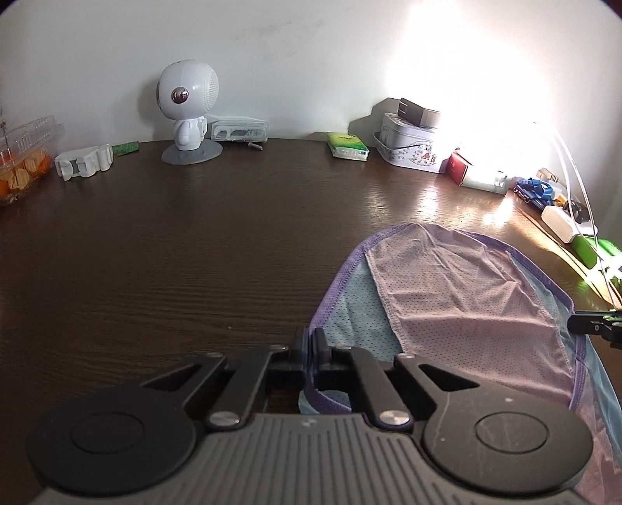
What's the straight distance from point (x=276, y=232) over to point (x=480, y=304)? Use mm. around 186 millimetres
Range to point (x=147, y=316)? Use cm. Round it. around 17 centimetres
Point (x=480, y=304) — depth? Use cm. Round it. around 21 centimetres
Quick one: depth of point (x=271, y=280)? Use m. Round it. around 0.21 metres
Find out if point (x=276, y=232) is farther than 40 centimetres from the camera no
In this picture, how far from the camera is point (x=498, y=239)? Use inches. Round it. around 11 inches
